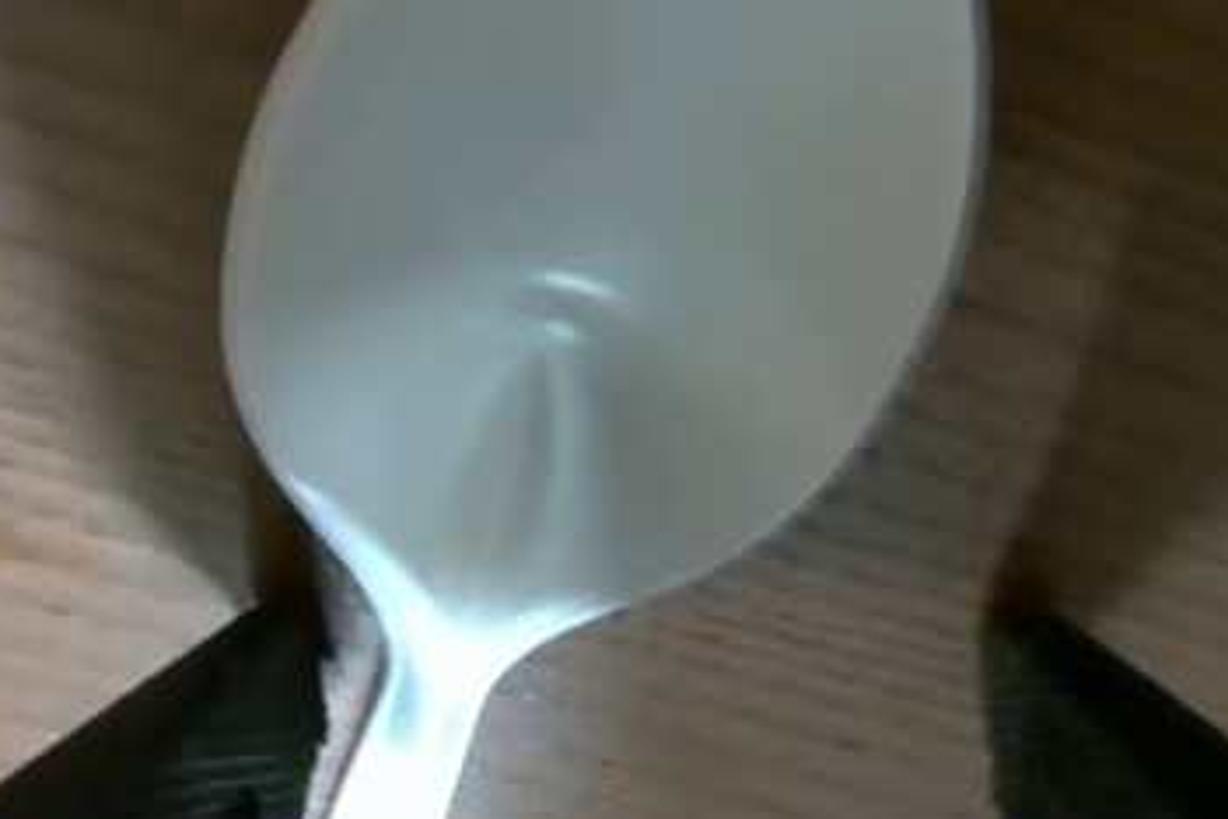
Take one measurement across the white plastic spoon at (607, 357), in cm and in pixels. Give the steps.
Actual size ≈ 4.6 cm
Edges: (290, 42), (779, 527)
Apparent size = sqrt((779 - 290)^2 + (527 - 42)^2) = 689 px
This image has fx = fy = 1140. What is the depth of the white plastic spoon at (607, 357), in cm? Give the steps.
Depth = focal length * actual size / apparent size = 1140 * 4.6 / 689 = 7.6 cm
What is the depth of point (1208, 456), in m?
0.084
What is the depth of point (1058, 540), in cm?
8.9
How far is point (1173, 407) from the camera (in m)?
0.081
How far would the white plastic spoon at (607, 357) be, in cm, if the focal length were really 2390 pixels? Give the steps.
Depth = focal length * actual size / apparent size = 2390 * 4.6 / 689 = 16.0 cm
